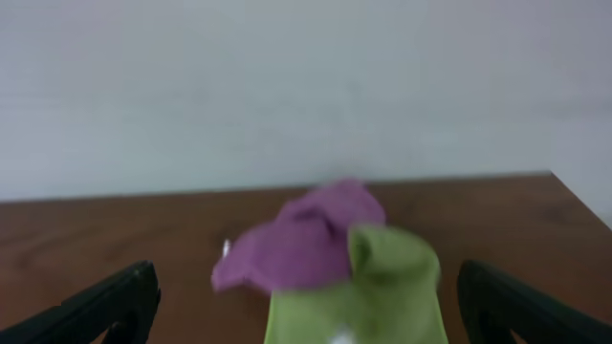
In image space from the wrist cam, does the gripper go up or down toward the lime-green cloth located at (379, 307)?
Down.
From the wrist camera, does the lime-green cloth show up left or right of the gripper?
Right.
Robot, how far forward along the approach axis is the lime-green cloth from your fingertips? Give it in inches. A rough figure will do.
6 inches.
